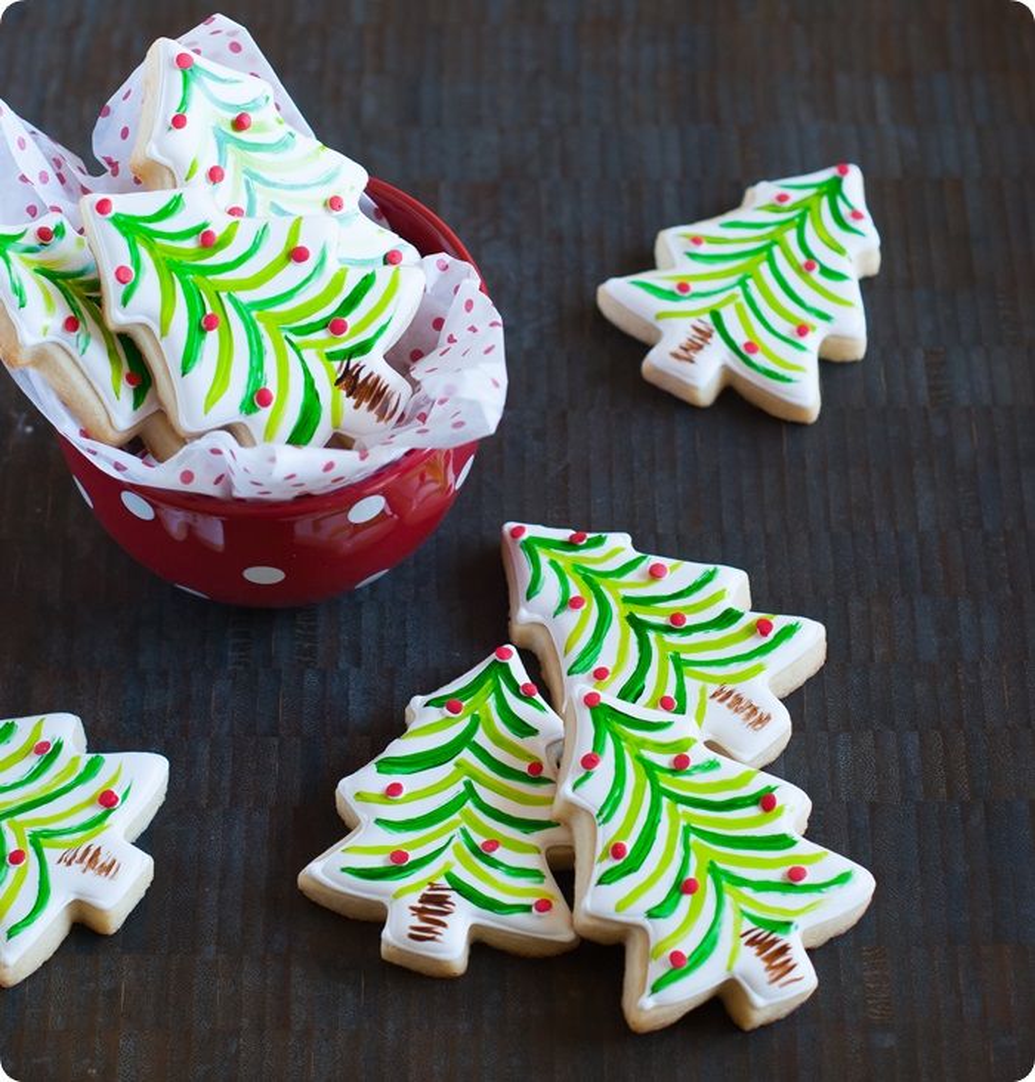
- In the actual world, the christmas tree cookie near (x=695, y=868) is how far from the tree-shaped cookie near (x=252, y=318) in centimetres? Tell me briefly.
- roughly 18.0 cm
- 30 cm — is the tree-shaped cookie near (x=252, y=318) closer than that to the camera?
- no
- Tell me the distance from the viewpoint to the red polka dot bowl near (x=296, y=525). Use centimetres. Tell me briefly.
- Close to 69.5 cm.
